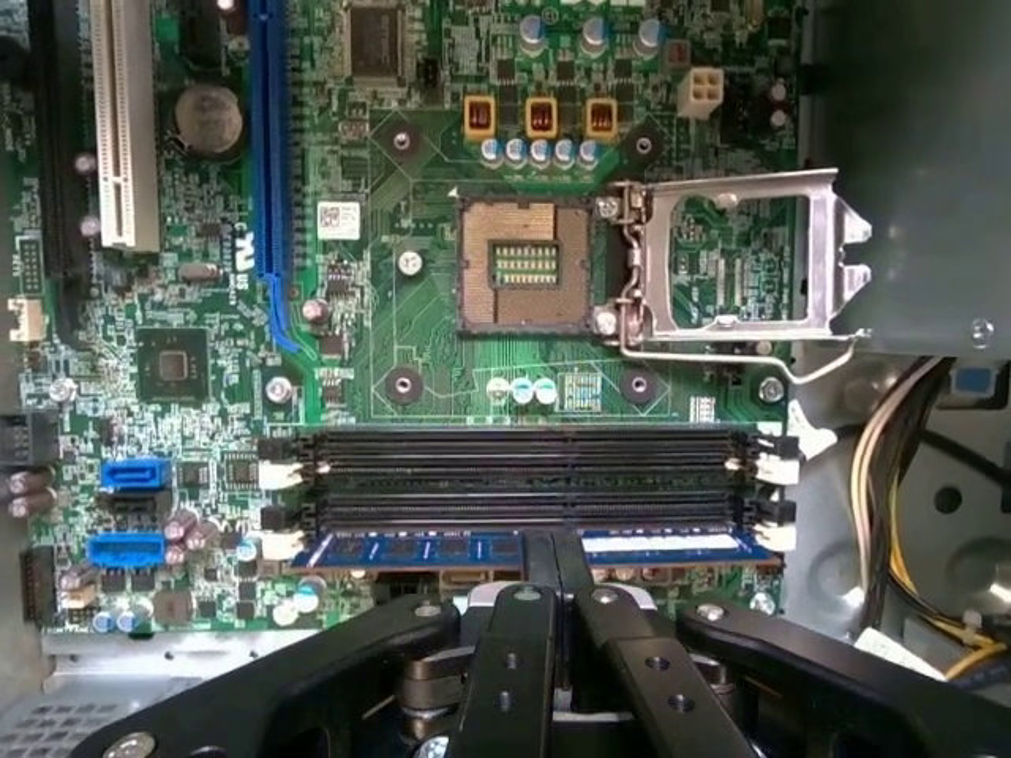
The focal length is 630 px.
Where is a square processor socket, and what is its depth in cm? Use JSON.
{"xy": [525, 248], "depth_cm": 19.4}
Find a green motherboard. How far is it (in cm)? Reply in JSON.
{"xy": [454, 253], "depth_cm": 19.4}
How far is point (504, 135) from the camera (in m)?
0.191
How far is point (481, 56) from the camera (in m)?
0.189
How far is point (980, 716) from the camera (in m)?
0.078
